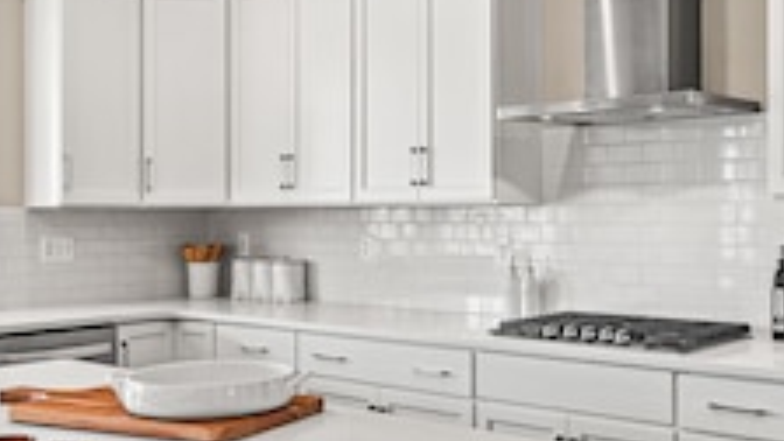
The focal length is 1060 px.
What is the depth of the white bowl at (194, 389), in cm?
212.1
